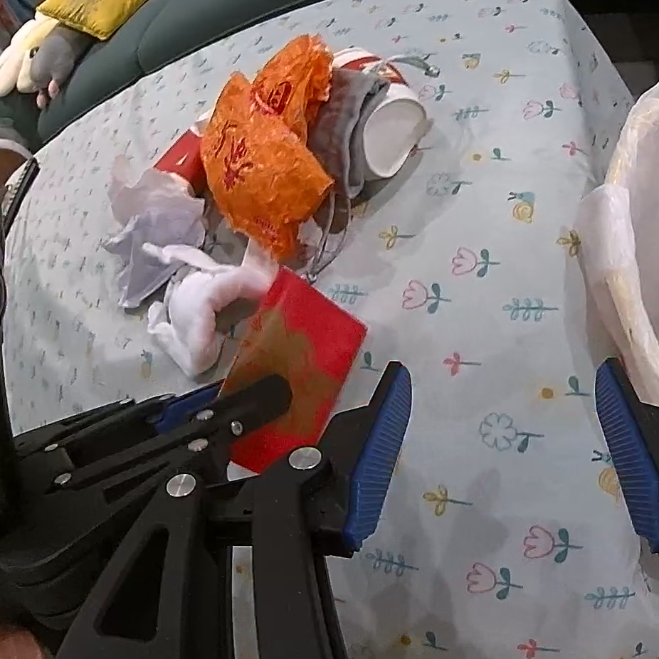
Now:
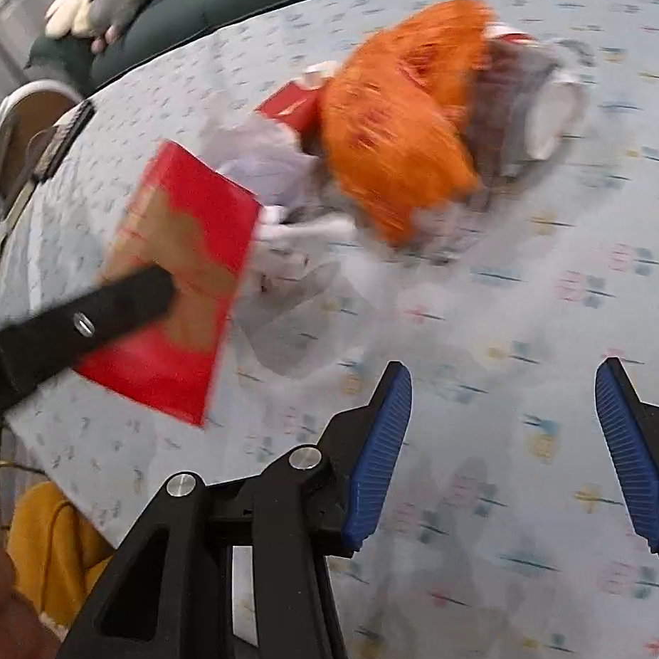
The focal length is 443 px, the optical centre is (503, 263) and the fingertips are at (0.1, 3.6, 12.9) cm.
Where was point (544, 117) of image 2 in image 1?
[379, 137]
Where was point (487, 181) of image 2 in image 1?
[336, 204]
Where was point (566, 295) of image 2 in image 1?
[410, 305]
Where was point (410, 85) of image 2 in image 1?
[268, 122]
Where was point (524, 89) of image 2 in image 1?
[354, 114]
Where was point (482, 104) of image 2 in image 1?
[325, 133]
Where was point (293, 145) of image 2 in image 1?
[186, 192]
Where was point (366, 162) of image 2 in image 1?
[239, 197]
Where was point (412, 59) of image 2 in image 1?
[274, 97]
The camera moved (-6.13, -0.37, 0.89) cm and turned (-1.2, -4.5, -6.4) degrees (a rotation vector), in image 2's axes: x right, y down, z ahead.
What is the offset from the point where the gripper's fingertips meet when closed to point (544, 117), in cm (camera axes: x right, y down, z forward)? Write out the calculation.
In image 1: (379, 137)
Lens distortion: too large to triangulate
Depth ~ 22.3 cm
Right of the camera ~ 2.2 cm
Down from the camera ~ -7.7 cm
From the fingertips = (right, down, depth) - fingertips = (2.2, -7.7, 22.3) - (0.1, 3.6, 12.9) = (2.1, -11.3, 9.4) cm
Between the fingers? no
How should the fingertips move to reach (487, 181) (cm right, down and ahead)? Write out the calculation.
In image 1: (336, 204)
Lens distortion: too large to triangulate
Depth ~ 22.6 cm
Right of the camera = (x - centre x) * depth / focal length = (487 - 503) * 22.6 / 443 = -0.8 cm
Down from the camera = (y - centre y) * depth / focal length = (181 - 263) * 22.6 / 443 = -4.2 cm
From the fingertips = (right, down, depth) - fingertips = (-0.8, -4.2, 22.6) - (0.1, 3.6, 12.9) = (-0.9, -7.8, 9.7) cm
Between the fingers? no
